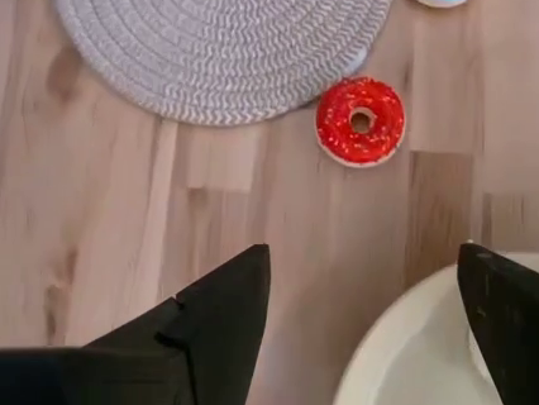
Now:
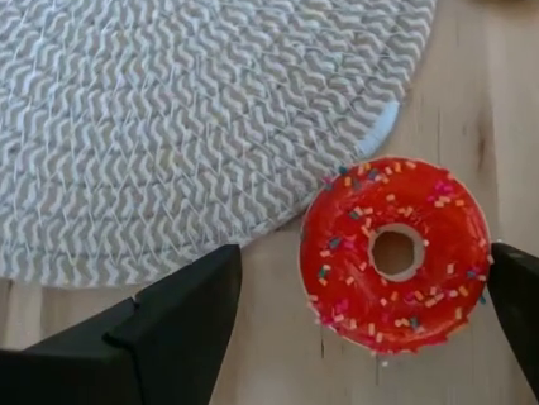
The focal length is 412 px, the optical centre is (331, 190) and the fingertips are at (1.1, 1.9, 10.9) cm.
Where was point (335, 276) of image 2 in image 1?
[332, 120]
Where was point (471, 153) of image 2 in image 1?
[400, 81]
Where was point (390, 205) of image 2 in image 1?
[362, 96]
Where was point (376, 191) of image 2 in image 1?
[357, 88]
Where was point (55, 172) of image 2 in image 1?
[192, 66]
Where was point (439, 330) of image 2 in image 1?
[375, 152]
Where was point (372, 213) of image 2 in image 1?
[354, 98]
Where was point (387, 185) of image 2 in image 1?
[363, 86]
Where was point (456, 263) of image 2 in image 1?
[386, 126]
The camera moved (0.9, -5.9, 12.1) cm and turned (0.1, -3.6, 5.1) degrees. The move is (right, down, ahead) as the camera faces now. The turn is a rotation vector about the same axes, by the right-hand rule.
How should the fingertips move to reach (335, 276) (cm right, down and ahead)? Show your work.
Match in image 1: (332, 120)
Lens distortion: small
Without the rotation = (332, 120) rotated by (-0.1, 3.6, -5.1) degrees = (352, 120)
Parallax in y = 120 - 276 = -156 px
Pixels from centre = 120 - 190 = -70 px
Depth = (focal length × move down - pixels from centre × move ahead) / parallax = (412 × (-5.9) - (-70) × 12.1) / (-156) = (-2430.8 - (-847)) / (-156) = -1583.8 / (-156) = 10.2 cm
Right of the camera = (x - centre x) × depth / focal length = (335 - 331) × 10.2 / 412 = 0.1 cm
Down from the camera = (y - centre y) × depth / focal length = (276 - 190) × 10.2 / 412 = 2.1 cm
From the fingertips = (right, down, depth) - fingertips = (0.1, 2.1, 10.2) - (1.1, 1.9, 10.9) = (-1.0, 0.2, -0.7) cm
Between the fingers? yes
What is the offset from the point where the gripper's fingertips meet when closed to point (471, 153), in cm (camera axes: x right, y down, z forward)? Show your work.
Match in image 1: (400, 81)
Lens distortion: small
Without the rotation = (400, 81) rotated by (-0.1, 3.6, -5.1) degrees = (417, 74)
Parallax in y = 74 - 153 = -79 px
Pixels from centre = 74 - 190 = -116 px
Depth = (focal length × move down - pixels from centre × move ahead) / parallax = (412 × (-5.9) - (-116) × 12.1) / (-79) = (-2430.8 - (-1403.6)) / (-79) = -1027.2 / (-79) = 13.0 cm
Right of the camera = (x - centre x) × depth / focal length = (471 - 331) × 13.0 / 412 = 4.4 cm
Down from the camera = (y - centre y) × depth / focal length = (153 - 190) × 13.0 / 412 = -1.2 cm
From the fingertips = (right, down, depth) - fingertips = (4.4, -1.2, 13.0) - (1.1, 1.9, 10.9) = (3.3, -3.1, 2.1) cm
Between the fingers? no
